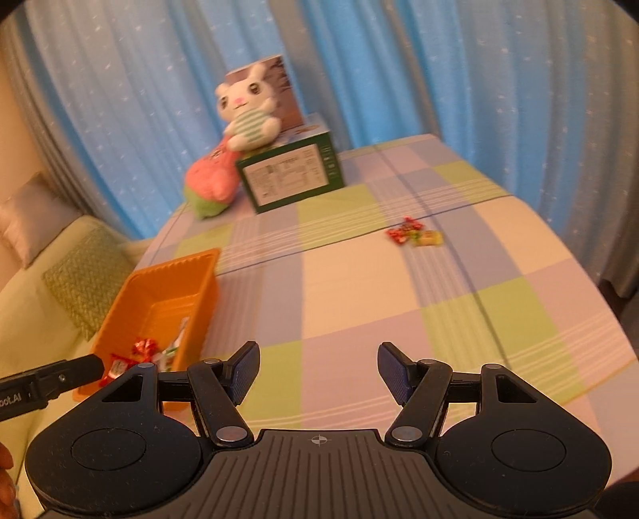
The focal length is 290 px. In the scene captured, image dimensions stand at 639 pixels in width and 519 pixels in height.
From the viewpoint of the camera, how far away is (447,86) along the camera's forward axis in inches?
26.22

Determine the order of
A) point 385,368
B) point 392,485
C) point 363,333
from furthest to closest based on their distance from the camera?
point 363,333 → point 385,368 → point 392,485

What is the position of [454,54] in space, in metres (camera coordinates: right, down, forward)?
(0.375, -0.614, 0.596)

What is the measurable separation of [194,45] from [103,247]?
943mm

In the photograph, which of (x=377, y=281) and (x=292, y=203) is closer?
(x=377, y=281)

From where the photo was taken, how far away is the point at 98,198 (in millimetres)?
1192

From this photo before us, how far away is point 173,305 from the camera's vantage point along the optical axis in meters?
0.488

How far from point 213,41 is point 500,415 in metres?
1.025

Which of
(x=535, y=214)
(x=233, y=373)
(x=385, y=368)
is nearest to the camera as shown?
(x=233, y=373)

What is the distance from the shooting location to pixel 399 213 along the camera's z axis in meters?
0.490

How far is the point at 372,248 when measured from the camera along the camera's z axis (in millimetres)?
445

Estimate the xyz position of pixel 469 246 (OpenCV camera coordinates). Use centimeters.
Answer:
(21.4, -4.2, 38.8)

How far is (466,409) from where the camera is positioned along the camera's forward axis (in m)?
0.219

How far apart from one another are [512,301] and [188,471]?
36.3 cm

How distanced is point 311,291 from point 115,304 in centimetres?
34.4

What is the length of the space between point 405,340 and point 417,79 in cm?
67.6

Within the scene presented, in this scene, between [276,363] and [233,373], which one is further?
[276,363]

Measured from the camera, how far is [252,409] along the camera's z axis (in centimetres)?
30.8

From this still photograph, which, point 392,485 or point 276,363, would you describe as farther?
point 276,363

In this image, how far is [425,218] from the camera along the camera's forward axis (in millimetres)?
459

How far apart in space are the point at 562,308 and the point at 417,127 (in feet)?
2.250

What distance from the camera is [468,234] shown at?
0.404m

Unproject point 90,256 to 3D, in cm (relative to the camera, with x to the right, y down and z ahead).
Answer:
(-101.4, -8.5, 103.7)
